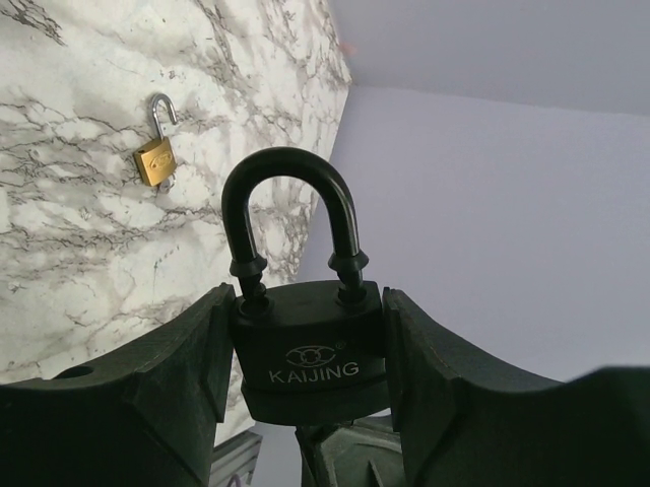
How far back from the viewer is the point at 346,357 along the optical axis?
0.13 meters

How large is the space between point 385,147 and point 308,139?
0.20 metres

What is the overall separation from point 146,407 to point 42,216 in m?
0.26

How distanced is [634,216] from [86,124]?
796 mm

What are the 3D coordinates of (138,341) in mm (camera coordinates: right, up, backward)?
(-45, -22, -94)

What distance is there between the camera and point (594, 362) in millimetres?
642

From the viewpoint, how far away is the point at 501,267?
711 millimetres

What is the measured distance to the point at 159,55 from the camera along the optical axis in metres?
0.33

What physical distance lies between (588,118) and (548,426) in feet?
2.81

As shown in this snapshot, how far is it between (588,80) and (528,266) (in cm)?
32.5

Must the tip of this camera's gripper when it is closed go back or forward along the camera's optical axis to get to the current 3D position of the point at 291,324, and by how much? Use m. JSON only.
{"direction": "back", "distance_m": 0.020}

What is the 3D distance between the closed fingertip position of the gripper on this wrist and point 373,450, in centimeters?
8.1

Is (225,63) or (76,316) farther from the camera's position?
(225,63)

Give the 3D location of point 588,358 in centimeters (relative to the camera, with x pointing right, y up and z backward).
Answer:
(42.7, -18.1, -64.6)

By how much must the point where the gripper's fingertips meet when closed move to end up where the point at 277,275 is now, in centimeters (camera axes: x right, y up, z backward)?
(-8.0, -2.8, -53.7)

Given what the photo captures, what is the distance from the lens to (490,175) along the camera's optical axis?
74.9cm

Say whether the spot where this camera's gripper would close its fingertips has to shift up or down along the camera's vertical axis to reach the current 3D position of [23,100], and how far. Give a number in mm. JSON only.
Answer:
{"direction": "up", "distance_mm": 110}

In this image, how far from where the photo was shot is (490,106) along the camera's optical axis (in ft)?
2.54

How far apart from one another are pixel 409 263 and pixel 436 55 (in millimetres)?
376

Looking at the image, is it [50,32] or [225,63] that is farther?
[225,63]

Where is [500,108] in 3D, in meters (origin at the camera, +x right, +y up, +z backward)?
(0.334, 0.273, -0.769)

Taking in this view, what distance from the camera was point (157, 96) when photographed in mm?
337

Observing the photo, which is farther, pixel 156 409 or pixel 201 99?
pixel 201 99

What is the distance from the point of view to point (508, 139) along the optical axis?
75.3cm

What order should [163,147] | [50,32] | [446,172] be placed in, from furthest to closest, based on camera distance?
1. [446,172]
2. [163,147]
3. [50,32]

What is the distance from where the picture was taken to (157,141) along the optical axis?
1.134 ft

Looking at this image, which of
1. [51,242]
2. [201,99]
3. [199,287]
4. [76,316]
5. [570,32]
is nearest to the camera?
[51,242]
